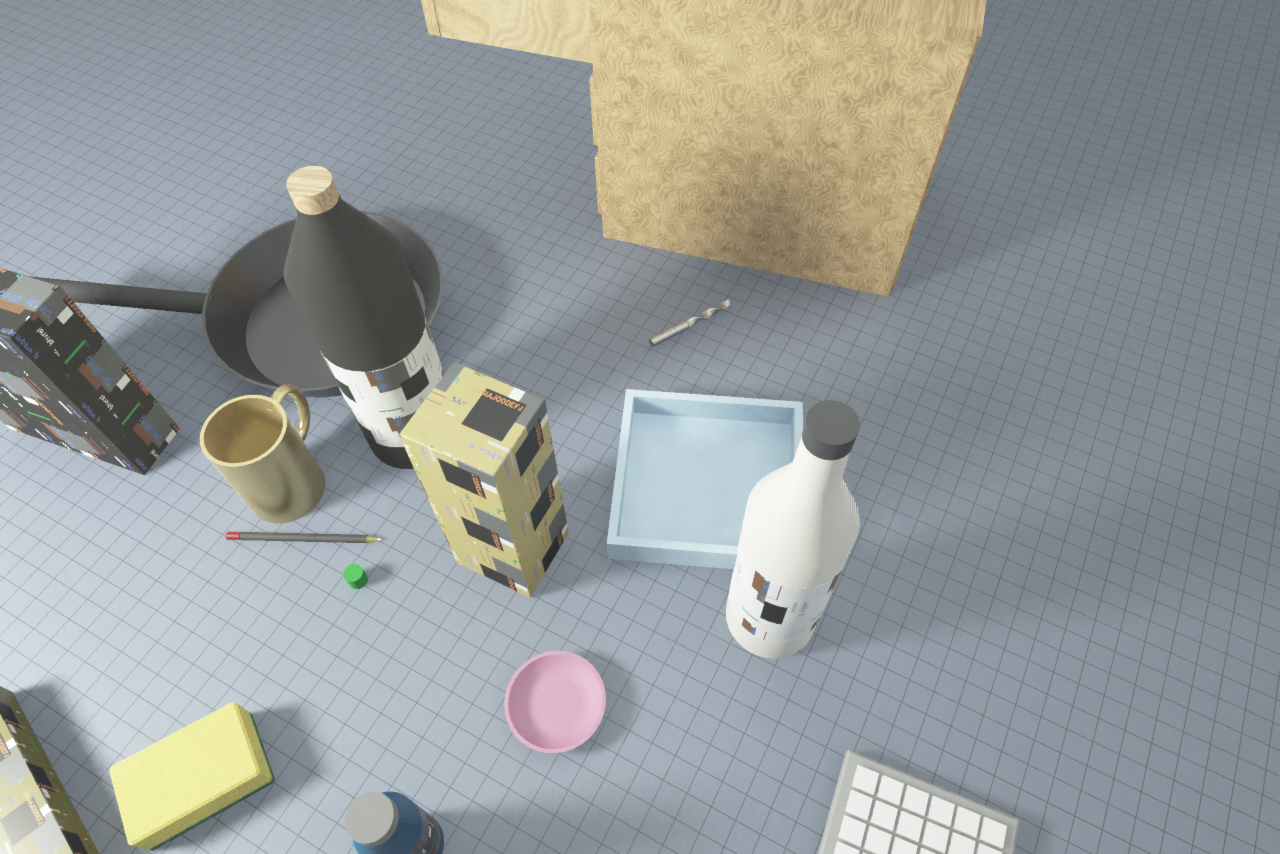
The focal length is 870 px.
From the camera, how far is pixel column 556, row 38? Report lengths in inches. Roughly is fine.
32 inches
At what distance from the camera does the sponge at pixel column 190, row 777 appear? Report lengths in inches. Roughly is fine.
25 inches
How far away from the viewer does the pen at pixel column 300, row 537 sit? Report lengths in inches. Roughly is fine.
31 inches
What's the distance to the tray at pixel column 693, row 473 from the camera position? Report lengths in inches. Roughly is fine.
32 inches
What is the distance between the camera and the mug at pixel column 275, row 473? Report lengths in inches. Roughly is fine.
29 inches
Estimate the extra distance from the camera to pixel column 718, row 99 compared with pixel column 825, row 559. Report lengths in inches. Roughly is fine.
9 inches
